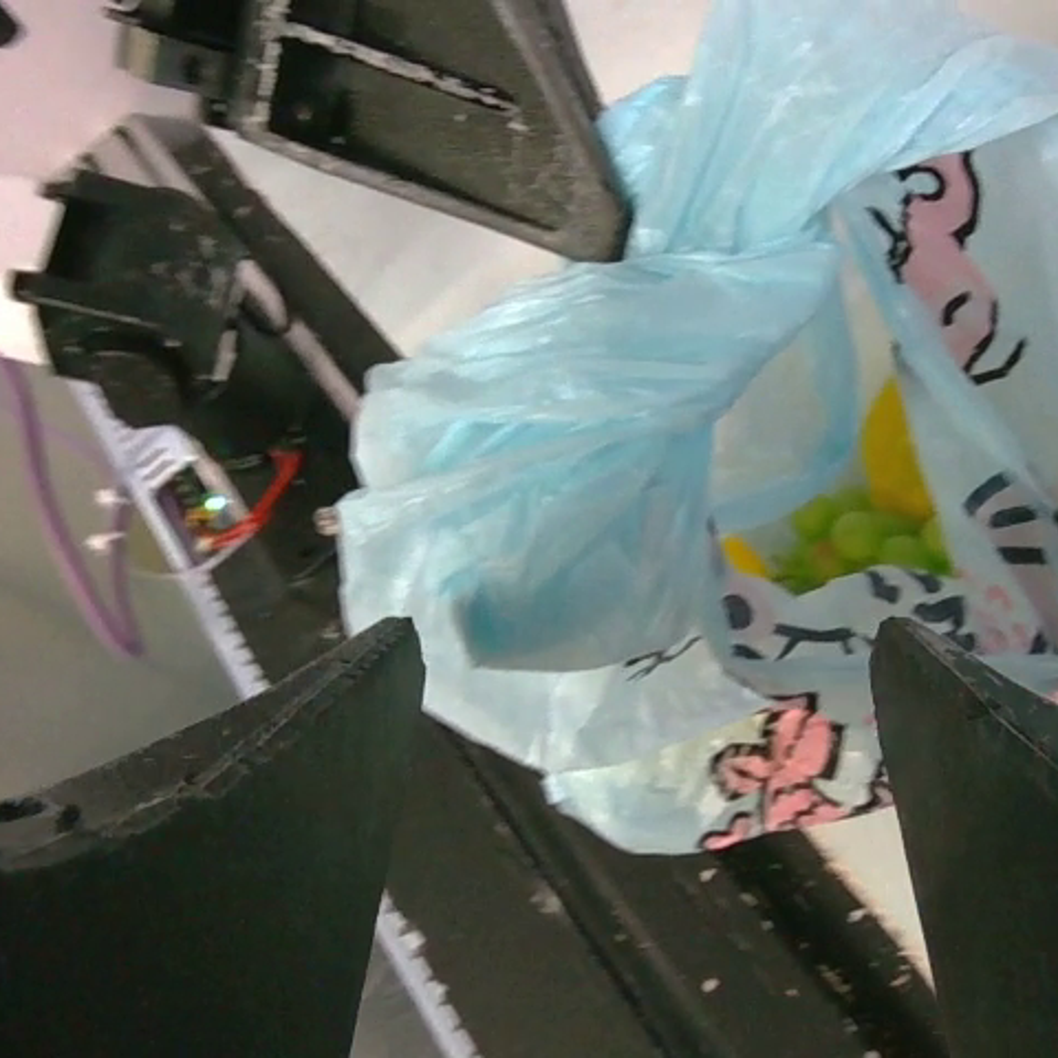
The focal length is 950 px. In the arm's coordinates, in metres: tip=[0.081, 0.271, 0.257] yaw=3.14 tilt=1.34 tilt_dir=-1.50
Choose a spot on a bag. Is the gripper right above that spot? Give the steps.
Bag: pixel (924, 225)
Where the gripper would land: (823, 828)
Error right in the picture: about 0.052 m
Error up in the picture: about 0.071 m
Picture right, in the arm's axes = (cos(yaw), sin(yaw)) = (cos(3.14), sin(3.14)) = (-1.000, 0.002)
Picture up, in the arm's axes = (-sin(yaw), cos(yaw)) = (-0.002, -1.000)
Move = error right * picture right + error up * picture up = 0.052 * (-1.000, 0.002) + 0.071 * (-0.002, -1.000) = (-0.052, -0.071) m
New position = tip + move = (0.081, 0.271) + (-0.052, -0.071) = (0.029, 0.200) m
Length of the move = sqrt((-0.052)^2 + (-0.071)^2) = 0.088 m
Lined up (within 0.02 m)? 0.088 >= 0.02, so no
